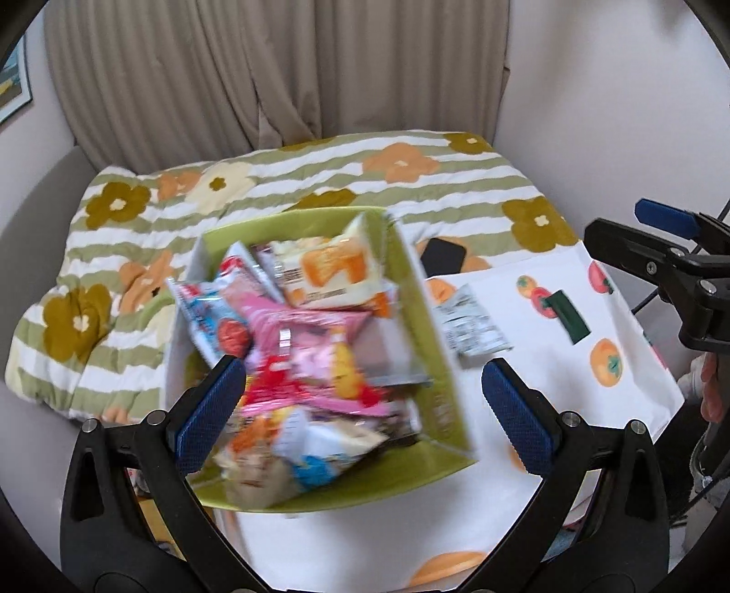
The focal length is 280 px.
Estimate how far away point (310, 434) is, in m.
0.175
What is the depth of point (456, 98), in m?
1.161
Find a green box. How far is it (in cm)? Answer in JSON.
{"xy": [442, 451], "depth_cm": 22.0}
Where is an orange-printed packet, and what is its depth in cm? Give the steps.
Position in the image: (320, 273)
Endpoints: (284, 292), (378, 263)
Apparent size = sqrt((378 - 284)**2 + (292 - 263)**2) = 98 px
Physical size ~ 9.9 cm
Depth = focal length * physical size / apparent size = 280 * 9.9 / 98 = 28.3 cm
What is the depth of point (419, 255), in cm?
75.1
